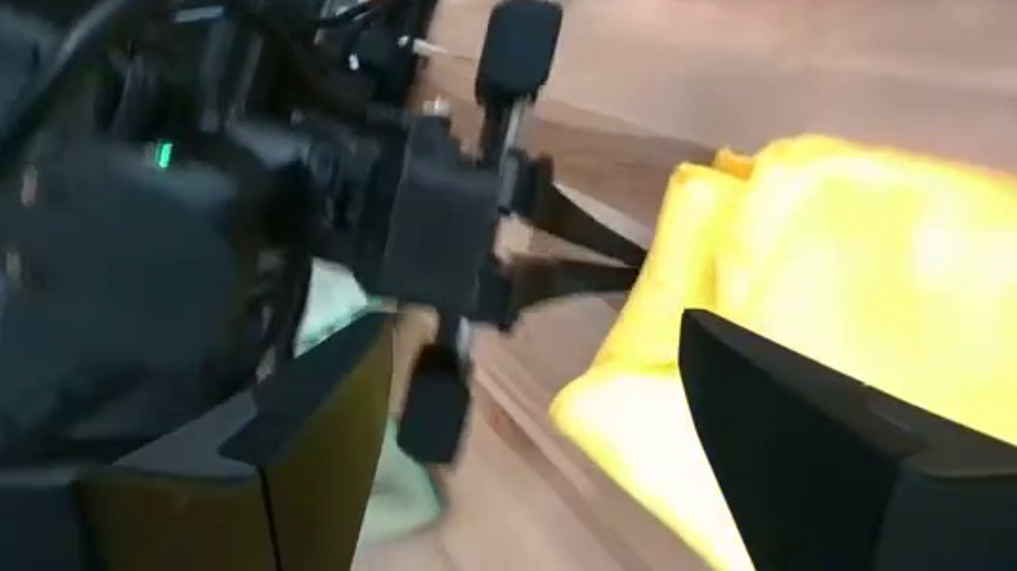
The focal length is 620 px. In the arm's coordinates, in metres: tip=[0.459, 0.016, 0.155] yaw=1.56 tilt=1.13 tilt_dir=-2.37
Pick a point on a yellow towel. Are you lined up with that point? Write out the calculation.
Yellow towel: pixel (887, 257)
Going straight down, the gripper lands at: (924, 381)
Error right in the image ≈ 0.001 m
Error up in the image ≈ 0.038 m
Image right, in the arm's axes = (cos(yaw), sin(yaw)) = (cos(1.56), sin(1.56)) = (0.011, 1.000)
Image up, in the arm's axes = (-sin(yaw), cos(yaw)) = (-1.000, 0.011)
Move = error right * image right + error up * image up = 0.001 * (0.011, 1.000) + 0.038 * (-1.000, 0.011) = (-0.038, 0.001) m
Goal = tip + move = (0.459, 0.016) + (-0.038, 0.001) = (0.421, 0.017) m
Length of the move = sqrt((-0.038)^2 + 0.001^2) = 0.038 m
Lined up (within 0.02 m)? 0.038 >= 0.02, so no
